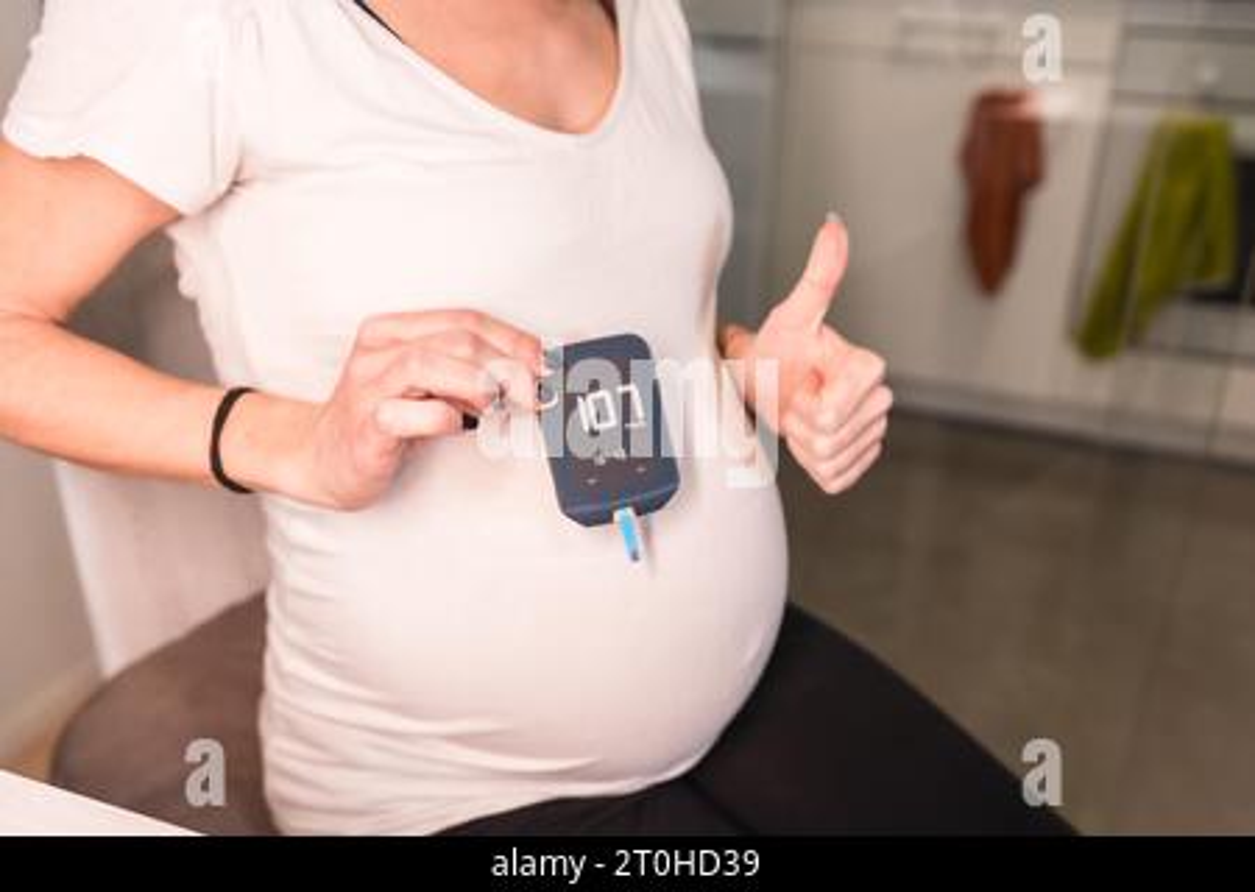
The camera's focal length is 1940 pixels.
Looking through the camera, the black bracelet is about 4 feet away.
